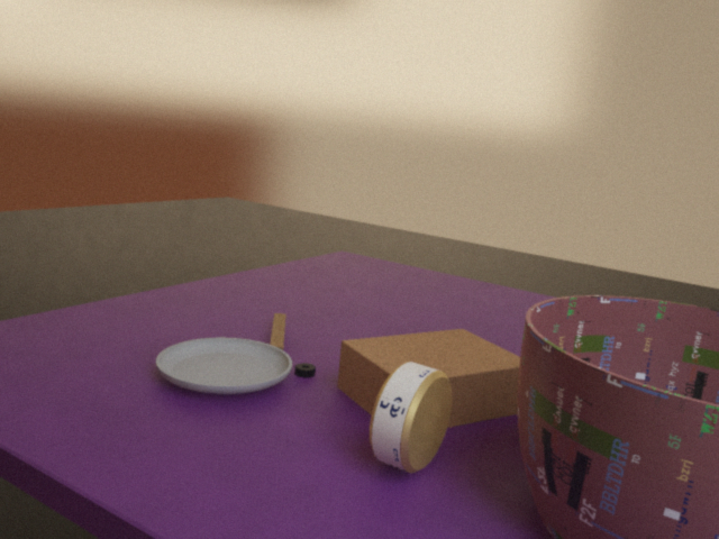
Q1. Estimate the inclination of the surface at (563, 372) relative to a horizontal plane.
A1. 90°

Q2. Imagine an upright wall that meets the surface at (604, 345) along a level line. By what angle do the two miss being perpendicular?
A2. 86°

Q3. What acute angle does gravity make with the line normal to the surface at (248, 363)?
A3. 0°

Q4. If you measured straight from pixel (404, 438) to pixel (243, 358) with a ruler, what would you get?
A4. 28.9 cm

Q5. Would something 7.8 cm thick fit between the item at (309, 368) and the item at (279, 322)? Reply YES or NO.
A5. NO

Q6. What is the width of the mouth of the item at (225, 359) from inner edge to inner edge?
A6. 13.4 cm

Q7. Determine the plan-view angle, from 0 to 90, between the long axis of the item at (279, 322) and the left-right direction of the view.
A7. 85°

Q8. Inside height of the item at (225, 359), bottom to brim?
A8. 1.3 cm

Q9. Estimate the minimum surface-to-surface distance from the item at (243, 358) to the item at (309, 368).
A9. 0.6 cm

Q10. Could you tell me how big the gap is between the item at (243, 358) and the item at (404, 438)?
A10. 14.9 cm

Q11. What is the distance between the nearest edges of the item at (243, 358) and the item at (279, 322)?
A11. 0.5 cm

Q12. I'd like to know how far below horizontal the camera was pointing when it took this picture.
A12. 13°

